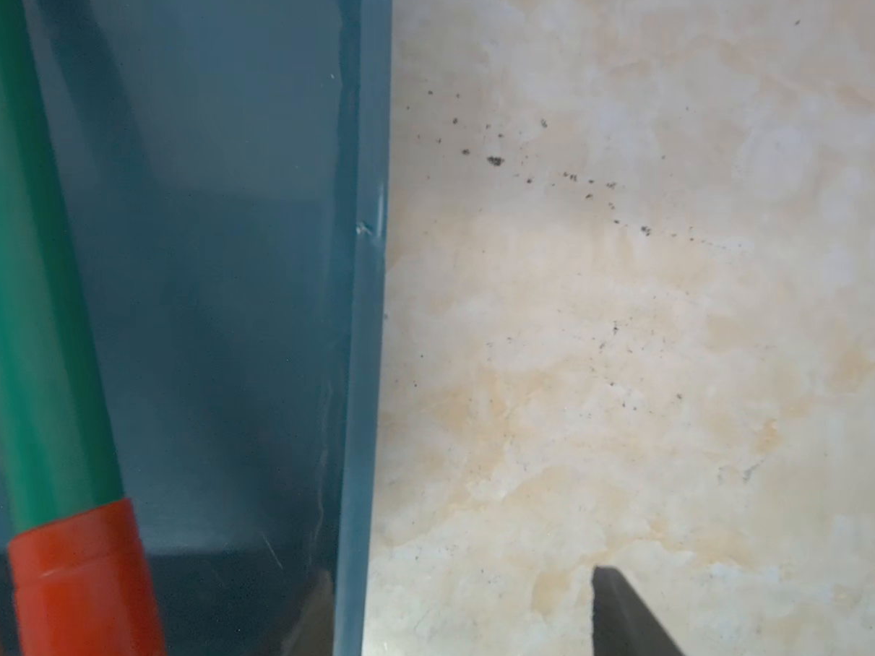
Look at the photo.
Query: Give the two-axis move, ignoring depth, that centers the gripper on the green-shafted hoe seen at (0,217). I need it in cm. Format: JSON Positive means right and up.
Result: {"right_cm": -11.9, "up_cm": 5.0}
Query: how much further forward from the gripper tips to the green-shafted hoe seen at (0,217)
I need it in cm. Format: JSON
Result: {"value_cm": 5.4}
